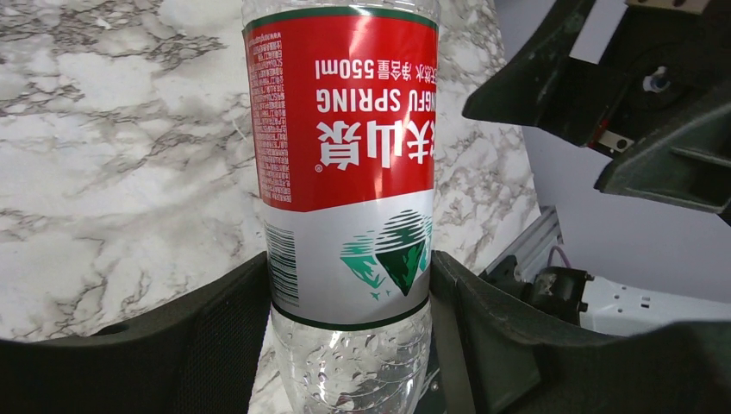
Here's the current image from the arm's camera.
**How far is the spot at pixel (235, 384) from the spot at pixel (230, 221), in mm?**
The distance is about 245 millimeters.

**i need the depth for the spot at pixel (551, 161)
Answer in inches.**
Somewhere near 29.8 inches.

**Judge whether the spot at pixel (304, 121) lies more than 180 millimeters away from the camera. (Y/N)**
N

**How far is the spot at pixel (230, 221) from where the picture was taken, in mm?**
Looks like 328 millimeters.

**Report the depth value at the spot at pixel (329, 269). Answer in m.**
Depth: 0.111 meters.

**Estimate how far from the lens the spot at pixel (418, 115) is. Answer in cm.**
Approximately 10.9 centimeters.

